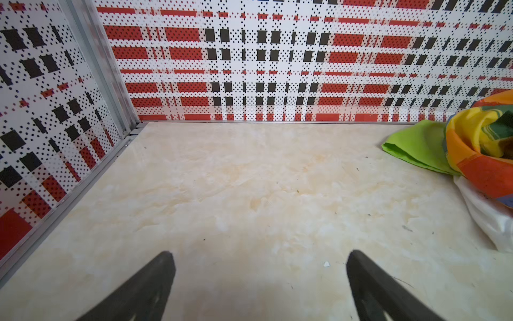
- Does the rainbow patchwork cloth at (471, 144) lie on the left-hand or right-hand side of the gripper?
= right
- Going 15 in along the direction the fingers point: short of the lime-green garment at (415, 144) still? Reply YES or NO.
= NO
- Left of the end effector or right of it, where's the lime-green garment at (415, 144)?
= right
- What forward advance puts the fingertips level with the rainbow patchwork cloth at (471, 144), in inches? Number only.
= 7.4
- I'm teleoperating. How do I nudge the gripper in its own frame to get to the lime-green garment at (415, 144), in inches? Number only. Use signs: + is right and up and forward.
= (12.4, -1.9, 10.5)
